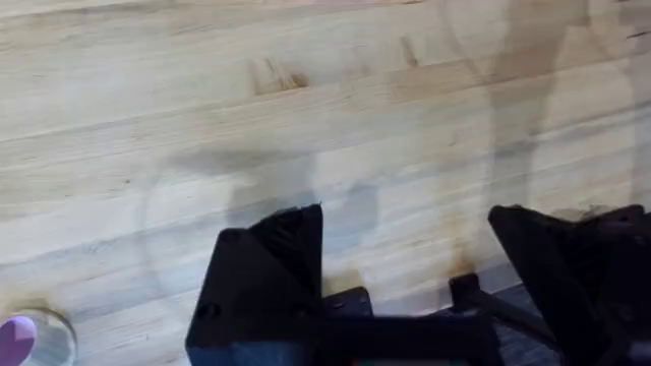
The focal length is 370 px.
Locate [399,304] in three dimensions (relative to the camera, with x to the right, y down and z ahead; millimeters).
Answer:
(112, 172, 541)

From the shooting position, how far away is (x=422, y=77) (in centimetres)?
53.7

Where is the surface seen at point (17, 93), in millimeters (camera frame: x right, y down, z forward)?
(-354, -109, 431)

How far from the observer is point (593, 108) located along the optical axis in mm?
602

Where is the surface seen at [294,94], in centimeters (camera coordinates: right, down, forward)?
(-3.8, -12.5, 49.9)

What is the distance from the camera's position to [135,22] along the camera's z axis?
1.493 ft

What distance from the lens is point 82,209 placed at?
0.449 meters

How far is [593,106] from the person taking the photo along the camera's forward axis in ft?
1.974

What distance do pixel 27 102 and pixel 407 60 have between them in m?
0.484

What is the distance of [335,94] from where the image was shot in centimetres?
51.0

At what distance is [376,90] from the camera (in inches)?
20.59

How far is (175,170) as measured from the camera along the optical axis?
0.470 meters

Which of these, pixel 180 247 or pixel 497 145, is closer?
pixel 180 247

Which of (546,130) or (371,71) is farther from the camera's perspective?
(546,130)

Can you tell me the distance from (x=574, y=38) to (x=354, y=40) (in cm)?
36.6

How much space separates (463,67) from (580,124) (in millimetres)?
226

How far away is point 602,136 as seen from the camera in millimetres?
607

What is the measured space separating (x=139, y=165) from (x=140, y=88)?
0.094 m

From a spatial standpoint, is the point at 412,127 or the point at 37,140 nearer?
the point at 37,140

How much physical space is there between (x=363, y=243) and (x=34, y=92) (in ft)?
1.477

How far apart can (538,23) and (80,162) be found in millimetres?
678
